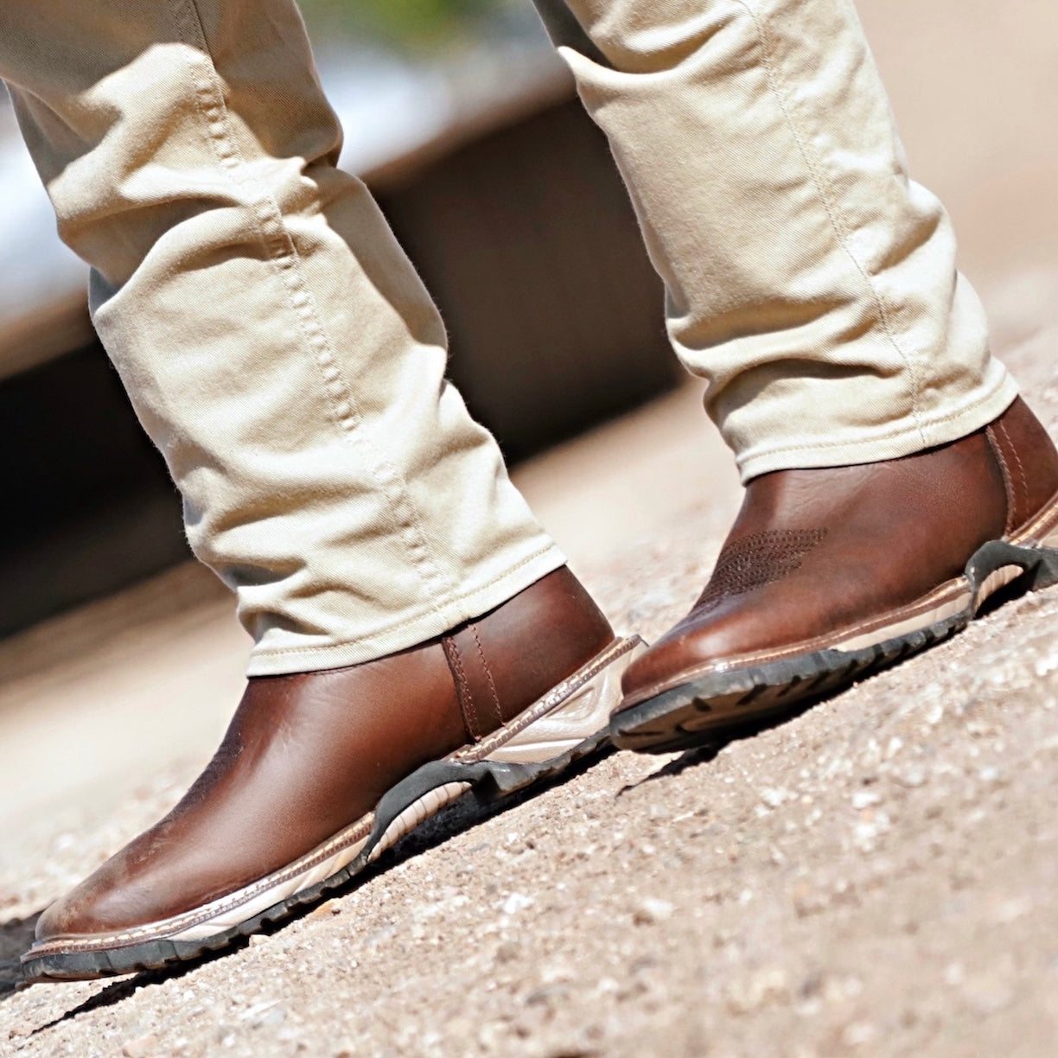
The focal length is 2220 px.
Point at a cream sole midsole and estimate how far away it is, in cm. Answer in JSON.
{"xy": [343, 848], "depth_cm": 97.4}
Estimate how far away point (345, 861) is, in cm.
97.3
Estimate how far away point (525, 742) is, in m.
0.990
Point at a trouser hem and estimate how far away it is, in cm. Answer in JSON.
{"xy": [411, 623], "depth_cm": 98.0}
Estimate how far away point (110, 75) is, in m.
0.920
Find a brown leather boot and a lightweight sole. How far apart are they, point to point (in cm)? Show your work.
Brown leather boot: pixel (344, 780), depth: about 97.1 cm
Lightweight sole: pixel (368, 835), depth: about 97.6 cm
Offset in the image plane: about 2.6 cm
Depth offset = 97.6 - 97.1 = 0.5 cm
Total distance = sqrt(offset in the image plane^2 + depth offset^2) = sqrt(2.6^2 + 0.5^2) = 2.6 cm
